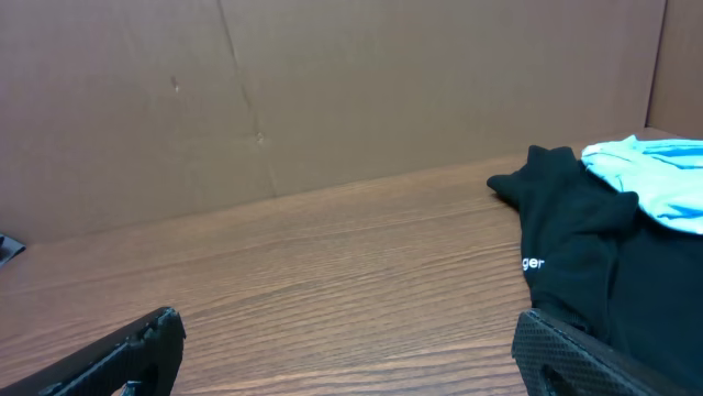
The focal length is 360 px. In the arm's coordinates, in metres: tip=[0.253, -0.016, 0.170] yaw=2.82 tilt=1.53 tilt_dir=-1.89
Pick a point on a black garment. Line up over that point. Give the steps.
Black garment: pixel (613, 267)
Going straight down, the gripper lands: below the image
Error right in the image ≈ 0.210 m
Error up in the image ≈ 0.185 m
Image right, in the arm's axes = (cos(yaw), sin(yaw)) = (cos(2.82), sin(2.82)) = (-0.949, 0.316)
Image up, in the arm's axes = (-sin(yaw), cos(yaw)) = (-0.316, -0.949)
Move = error right × image right + error up × image up = 0.210 × (-0.949, 0.316) + 0.185 × (-0.316, -0.949) = (-0.258, -0.109) m
Goal = tip + move = (0.253, -0.016) + (-0.258, -0.109) = (-0.005, -0.125) m
Length of the move = √((-0.258)² + (-0.109)²) = 0.280 m
Lined up before moving (within 0.02 m)? 0.280 ≥ 0.02, so no
